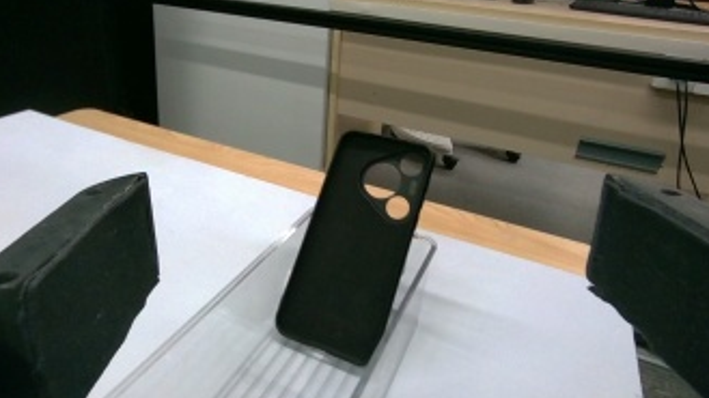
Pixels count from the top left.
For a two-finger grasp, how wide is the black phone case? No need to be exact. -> approx. 8 centimeters
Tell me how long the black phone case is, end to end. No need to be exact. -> approx. 16 centimeters
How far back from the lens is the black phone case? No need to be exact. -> approx. 34 centimeters
